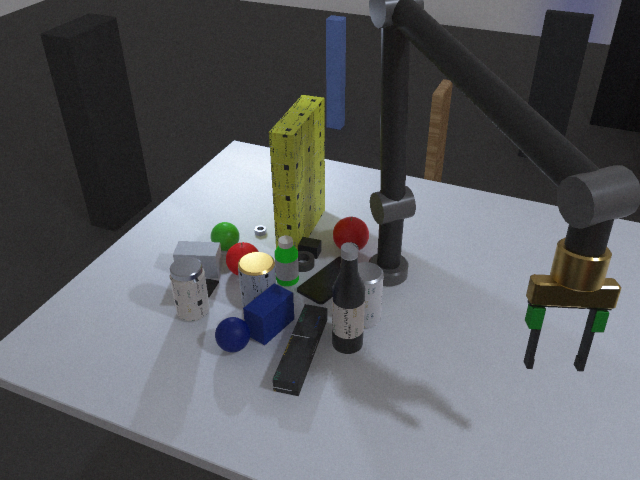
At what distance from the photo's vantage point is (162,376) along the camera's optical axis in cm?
117.6

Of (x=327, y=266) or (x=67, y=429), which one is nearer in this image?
(x=327, y=266)

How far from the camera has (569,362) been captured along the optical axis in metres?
1.19

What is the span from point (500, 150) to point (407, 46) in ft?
8.76

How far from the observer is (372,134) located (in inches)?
149.98

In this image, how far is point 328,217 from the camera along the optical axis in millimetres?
1592

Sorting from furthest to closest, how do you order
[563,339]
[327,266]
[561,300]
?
[327,266] → [563,339] → [561,300]

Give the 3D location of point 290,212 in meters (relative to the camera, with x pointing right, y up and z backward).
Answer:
(-0.065, 0.060, -1.402)

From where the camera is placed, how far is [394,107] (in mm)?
1166

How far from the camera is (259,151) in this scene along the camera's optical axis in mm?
1873

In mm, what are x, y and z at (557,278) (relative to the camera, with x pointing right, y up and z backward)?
(310, -50, -833)

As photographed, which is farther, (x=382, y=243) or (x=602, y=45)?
(x=602, y=45)

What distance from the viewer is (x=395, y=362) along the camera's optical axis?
119.8 cm

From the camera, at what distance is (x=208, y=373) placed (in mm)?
1181

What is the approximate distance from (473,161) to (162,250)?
2424 mm

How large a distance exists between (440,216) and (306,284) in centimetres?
42.4

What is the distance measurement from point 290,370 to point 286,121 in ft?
1.71
